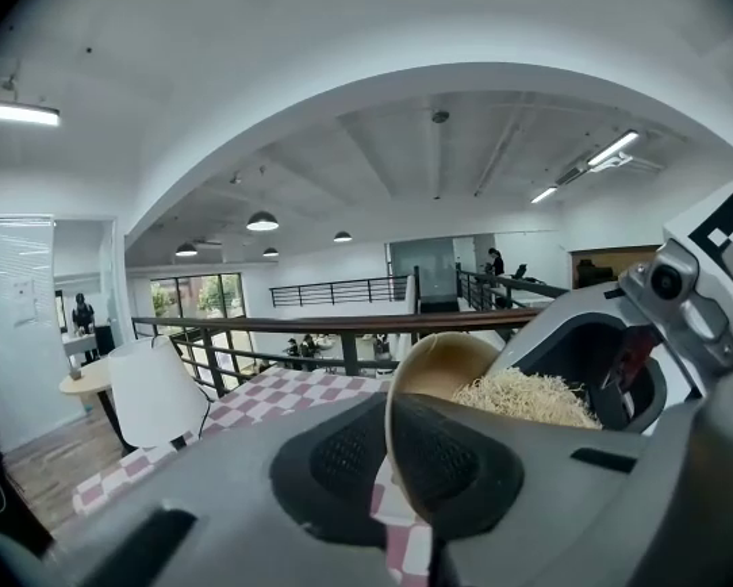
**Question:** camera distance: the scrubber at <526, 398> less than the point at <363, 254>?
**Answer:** Yes

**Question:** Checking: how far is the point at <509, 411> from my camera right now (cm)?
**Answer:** 8 cm

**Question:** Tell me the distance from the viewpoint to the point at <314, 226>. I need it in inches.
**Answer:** 274 in

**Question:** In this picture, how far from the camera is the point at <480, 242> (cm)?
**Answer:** 579 cm

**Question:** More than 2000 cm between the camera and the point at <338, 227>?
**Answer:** No

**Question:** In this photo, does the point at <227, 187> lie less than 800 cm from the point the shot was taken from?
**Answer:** Yes

